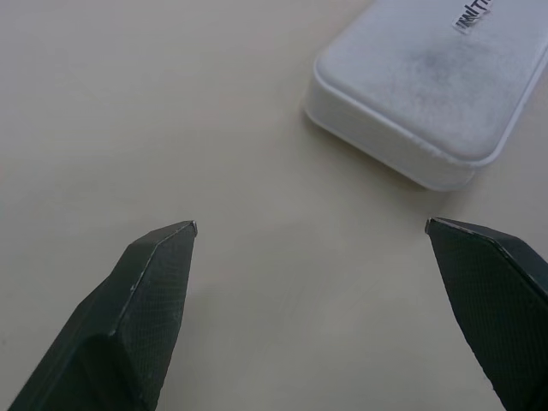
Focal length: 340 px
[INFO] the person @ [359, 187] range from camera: not found
[INFO] depth at the white box @ [437, 95]: 13.9 centimetres
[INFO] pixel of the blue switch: not in frame
